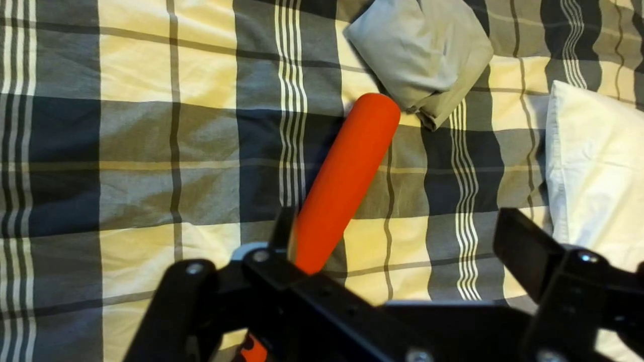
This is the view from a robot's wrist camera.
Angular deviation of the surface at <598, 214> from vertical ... 59 degrees
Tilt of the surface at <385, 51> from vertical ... 32 degrees
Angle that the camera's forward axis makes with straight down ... 25 degrees
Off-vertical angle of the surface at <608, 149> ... 77 degrees
